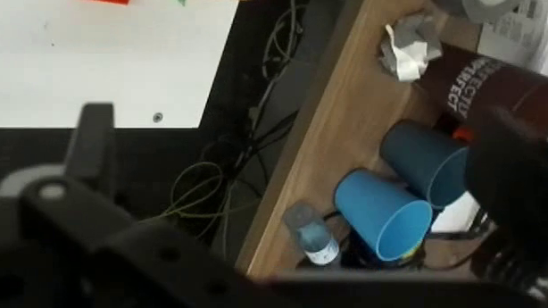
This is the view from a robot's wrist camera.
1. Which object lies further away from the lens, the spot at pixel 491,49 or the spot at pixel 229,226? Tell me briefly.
The spot at pixel 229,226 is further away.
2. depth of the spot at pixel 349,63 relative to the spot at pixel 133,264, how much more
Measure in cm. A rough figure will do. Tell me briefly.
Looks like 61 cm.
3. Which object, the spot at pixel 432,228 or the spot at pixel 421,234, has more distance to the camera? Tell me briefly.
It's the spot at pixel 432,228.
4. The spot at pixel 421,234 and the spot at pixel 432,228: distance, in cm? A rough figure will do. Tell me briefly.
Around 13 cm, point to point.
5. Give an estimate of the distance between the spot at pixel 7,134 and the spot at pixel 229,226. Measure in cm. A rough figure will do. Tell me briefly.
Around 72 cm.
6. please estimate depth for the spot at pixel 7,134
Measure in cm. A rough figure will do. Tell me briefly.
127 cm.
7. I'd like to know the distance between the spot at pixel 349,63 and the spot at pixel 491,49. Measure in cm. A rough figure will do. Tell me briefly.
The distance is about 19 cm.
